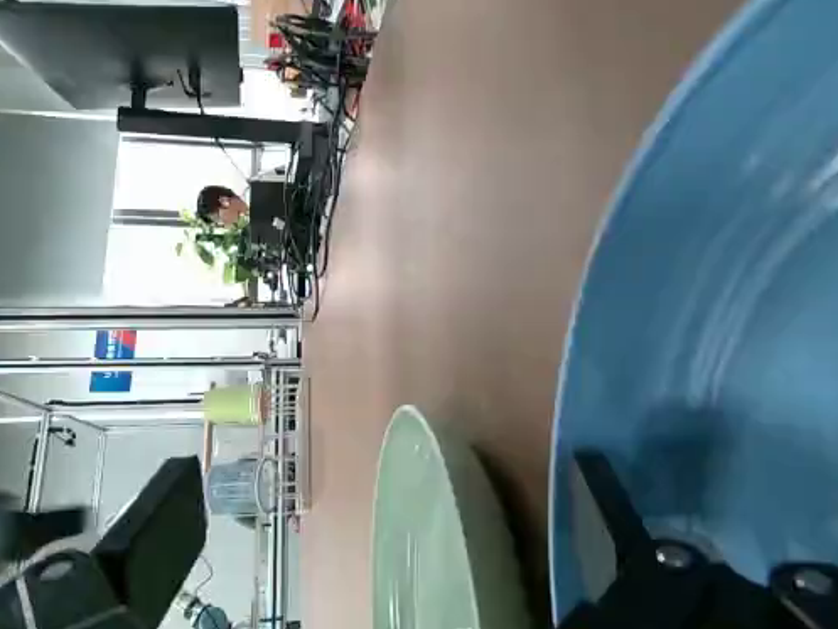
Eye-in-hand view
> In the wrist view, how should the gripper be shifted to sit in line with the blue plate at pixel x=766, y=371? (Unit: mm)
71 mm to the right, 33 mm up
> Estimate the left/right move needed to align the gripper with the green plate at pixel x=447, y=575. (Unit: mm)
17 mm to the right
> Vertically, in the tool's frame, how far is it from the tool tip's line to the green plate at pixel x=447, y=575? (Unit: mm)
123 mm down
